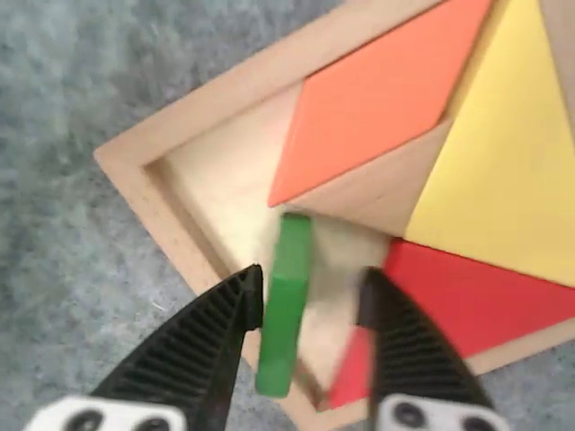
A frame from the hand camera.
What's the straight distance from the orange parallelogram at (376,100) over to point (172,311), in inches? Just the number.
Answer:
3.7
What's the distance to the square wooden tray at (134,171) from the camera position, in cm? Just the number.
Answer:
11.6
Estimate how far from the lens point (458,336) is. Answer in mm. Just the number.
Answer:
130
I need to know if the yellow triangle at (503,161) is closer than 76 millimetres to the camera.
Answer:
No
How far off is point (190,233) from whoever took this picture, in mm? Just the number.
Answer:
123
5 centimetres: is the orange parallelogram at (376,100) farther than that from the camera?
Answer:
Yes
